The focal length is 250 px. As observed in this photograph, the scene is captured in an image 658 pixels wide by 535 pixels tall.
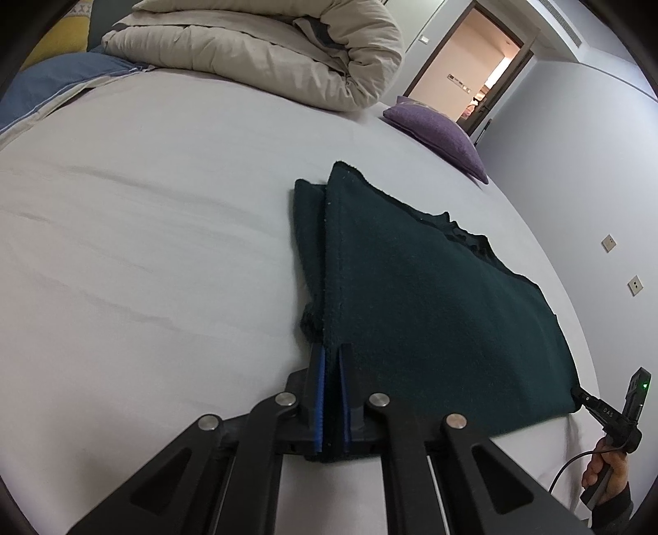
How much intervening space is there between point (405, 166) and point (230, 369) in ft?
1.503

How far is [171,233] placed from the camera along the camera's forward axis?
141mm

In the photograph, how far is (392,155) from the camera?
1.441 feet

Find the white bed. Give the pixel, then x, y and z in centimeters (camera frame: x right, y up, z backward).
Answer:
(164, 246), at (-10.7, 2.3, -13.4)

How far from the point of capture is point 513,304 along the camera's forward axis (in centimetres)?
26.9

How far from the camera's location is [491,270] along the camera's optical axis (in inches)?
11.88

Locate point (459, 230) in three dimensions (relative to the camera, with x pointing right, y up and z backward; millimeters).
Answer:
(190, 78, -327)

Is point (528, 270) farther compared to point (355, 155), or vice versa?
point (528, 270)

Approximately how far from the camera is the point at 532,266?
0.488 metres

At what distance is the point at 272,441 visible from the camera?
58mm

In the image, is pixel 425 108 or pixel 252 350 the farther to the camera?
pixel 425 108

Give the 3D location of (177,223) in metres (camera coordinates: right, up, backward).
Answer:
(-0.107, 0.042, -0.147)

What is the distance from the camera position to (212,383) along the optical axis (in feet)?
0.346

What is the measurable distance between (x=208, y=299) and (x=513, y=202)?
206.3cm

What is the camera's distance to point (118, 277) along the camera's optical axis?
4.23 inches

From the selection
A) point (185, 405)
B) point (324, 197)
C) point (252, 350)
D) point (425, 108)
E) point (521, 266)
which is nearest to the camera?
point (185, 405)

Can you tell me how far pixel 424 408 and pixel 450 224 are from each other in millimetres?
266

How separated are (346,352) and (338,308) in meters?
0.040

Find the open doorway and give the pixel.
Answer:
(472, 61)
